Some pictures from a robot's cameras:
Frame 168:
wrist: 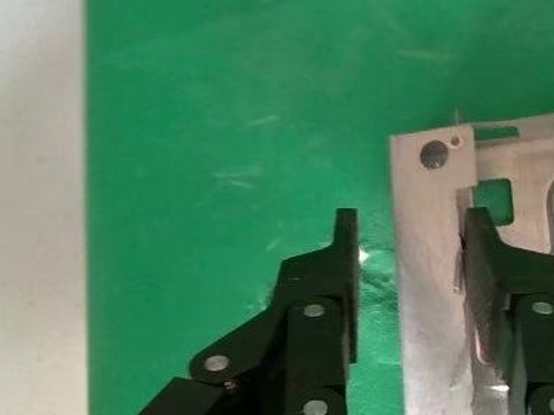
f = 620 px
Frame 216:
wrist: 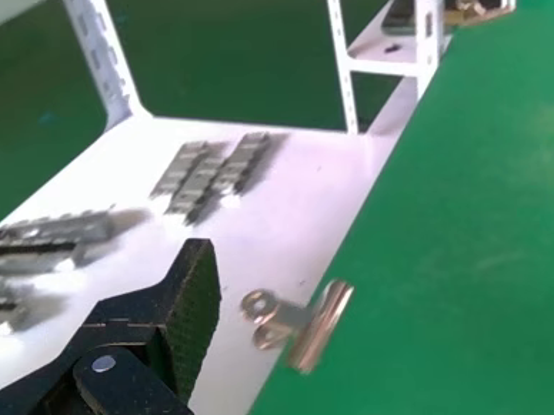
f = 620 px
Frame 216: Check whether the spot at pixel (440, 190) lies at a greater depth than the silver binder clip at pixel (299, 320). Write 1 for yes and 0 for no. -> 1
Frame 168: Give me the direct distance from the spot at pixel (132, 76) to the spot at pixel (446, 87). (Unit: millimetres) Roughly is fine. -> 134 mm
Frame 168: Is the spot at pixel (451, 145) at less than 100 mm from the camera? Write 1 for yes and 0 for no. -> 0
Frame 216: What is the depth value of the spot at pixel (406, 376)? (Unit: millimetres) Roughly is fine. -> 365 mm
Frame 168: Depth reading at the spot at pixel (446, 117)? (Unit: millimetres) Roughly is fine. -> 206 mm
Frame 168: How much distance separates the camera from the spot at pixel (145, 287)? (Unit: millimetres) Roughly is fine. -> 247 mm
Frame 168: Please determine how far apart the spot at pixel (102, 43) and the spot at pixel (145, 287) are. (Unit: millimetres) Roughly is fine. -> 110 mm
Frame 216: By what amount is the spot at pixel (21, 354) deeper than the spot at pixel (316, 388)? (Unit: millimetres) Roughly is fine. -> 205 mm
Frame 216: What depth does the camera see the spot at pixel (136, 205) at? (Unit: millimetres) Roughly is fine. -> 736 mm
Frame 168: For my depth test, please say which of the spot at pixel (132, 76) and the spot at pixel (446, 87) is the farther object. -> the spot at pixel (132, 76)
